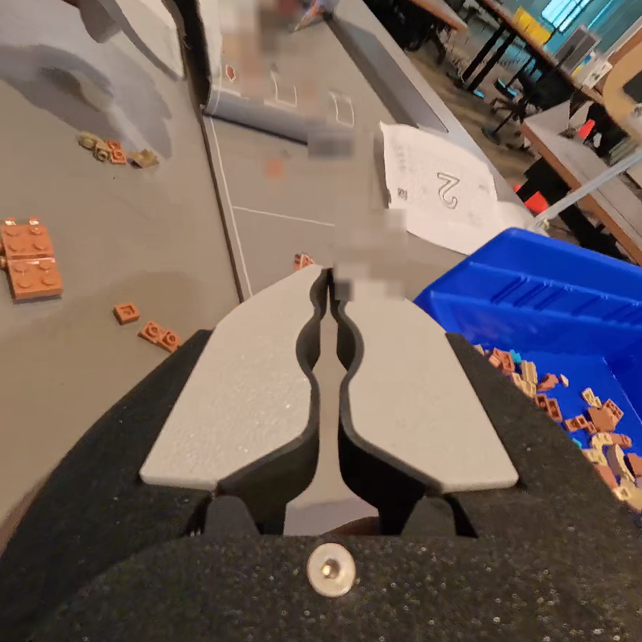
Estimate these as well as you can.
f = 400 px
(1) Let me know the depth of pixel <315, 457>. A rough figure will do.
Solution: Approximately 3 inches.
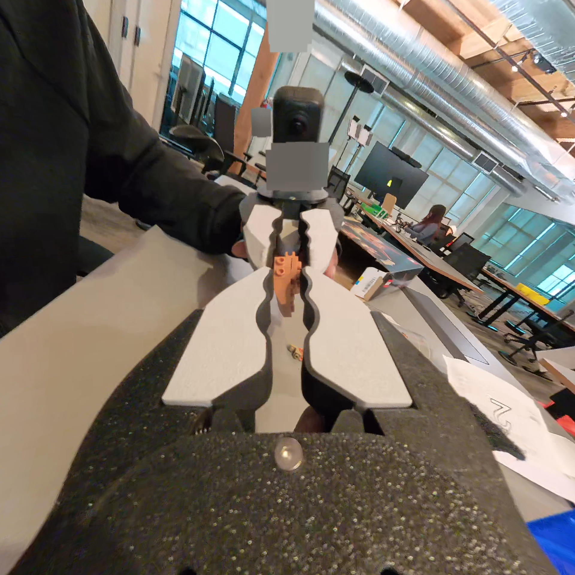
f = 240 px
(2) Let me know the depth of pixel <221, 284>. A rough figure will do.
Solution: Approximately 12 inches.
